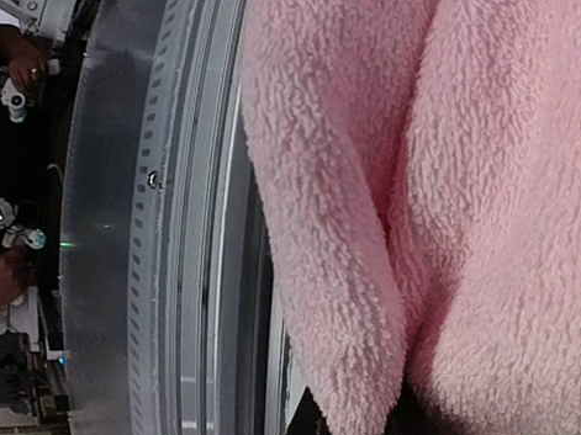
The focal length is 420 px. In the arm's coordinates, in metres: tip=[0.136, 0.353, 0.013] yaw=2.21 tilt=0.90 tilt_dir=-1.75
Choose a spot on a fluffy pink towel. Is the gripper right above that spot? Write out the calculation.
Fluffy pink towel: at (498, 133)
Spot straight below the gripper: (387, 377)
Error right in the image ≈ 0.039 m
Error up in the image ≈ 0.056 m
Image right, in the arm's axes = (cos(yaw), sin(yaw)) = (cos(2.21), sin(2.21)) = (-0.597, 0.803)
Image up, in the arm's axes = (-sin(yaw), cos(yaw)) = (-0.803, -0.597)
Move = error right × image right + error up × image up = 0.039 × (-0.597, 0.803) + 0.056 × (-0.803, -0.597) = (-0.068, -0.002) m
Target = tip + move = (0.136, 0.353) + (-0.068, -0.002) = (0.068, 0.351) m
Length of the move = √((-0.068)² + (-0.002)²) = 0.068 m
Lined up (within 0.02 m)? 0.068 ≥ 0.02, so no
